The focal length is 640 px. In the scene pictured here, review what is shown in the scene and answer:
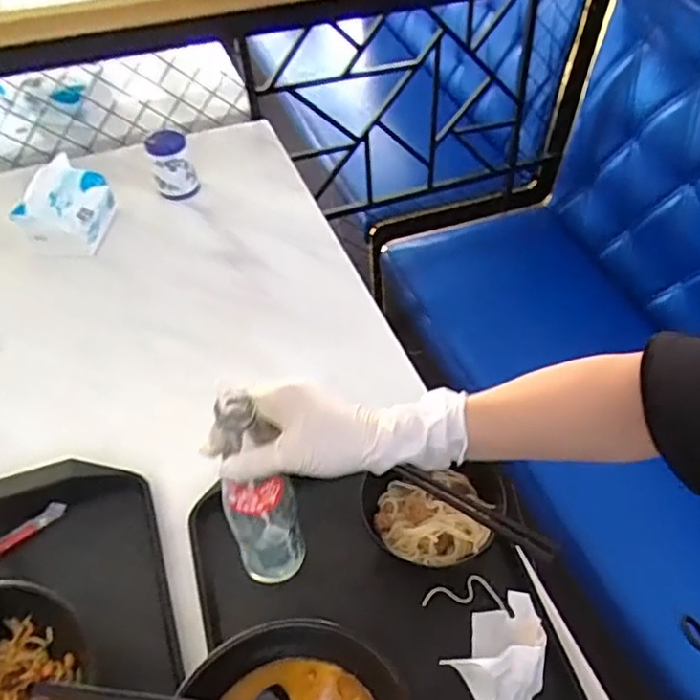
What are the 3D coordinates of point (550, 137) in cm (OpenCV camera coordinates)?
(44.4, -46.7, 140.2)

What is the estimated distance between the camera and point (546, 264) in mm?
1356

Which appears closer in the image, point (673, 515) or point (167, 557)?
point (167, 557)

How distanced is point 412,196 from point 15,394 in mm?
865

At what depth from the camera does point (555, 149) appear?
56.09 inches

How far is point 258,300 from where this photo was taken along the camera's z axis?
876 millimetres

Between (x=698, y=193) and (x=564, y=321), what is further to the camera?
(x=564, y=321)

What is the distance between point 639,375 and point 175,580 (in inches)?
18.31

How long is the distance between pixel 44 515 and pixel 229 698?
28.0cm

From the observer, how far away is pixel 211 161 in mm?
1052

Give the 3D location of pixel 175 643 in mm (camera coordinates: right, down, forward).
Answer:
(-157, 267, 583)

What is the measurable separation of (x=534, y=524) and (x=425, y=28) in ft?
4.524

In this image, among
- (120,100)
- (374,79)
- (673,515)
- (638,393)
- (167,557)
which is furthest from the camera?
(374,79)

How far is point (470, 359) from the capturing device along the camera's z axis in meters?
1.330

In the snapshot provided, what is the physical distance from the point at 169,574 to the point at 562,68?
1185 millimetres

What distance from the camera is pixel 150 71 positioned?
1.053 m

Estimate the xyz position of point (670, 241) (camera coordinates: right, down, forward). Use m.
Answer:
(0.644, -0.219, 1.232)

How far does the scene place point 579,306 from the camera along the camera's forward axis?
1279 mm

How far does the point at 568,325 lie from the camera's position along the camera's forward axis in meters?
1.302

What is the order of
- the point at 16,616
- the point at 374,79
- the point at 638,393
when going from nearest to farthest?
the point at 638,393 → the point at 16,616 → the point at 374,79

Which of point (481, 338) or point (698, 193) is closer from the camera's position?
point (698, 193)

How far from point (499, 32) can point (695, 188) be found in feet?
1.704

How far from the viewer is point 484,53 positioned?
1388 mm
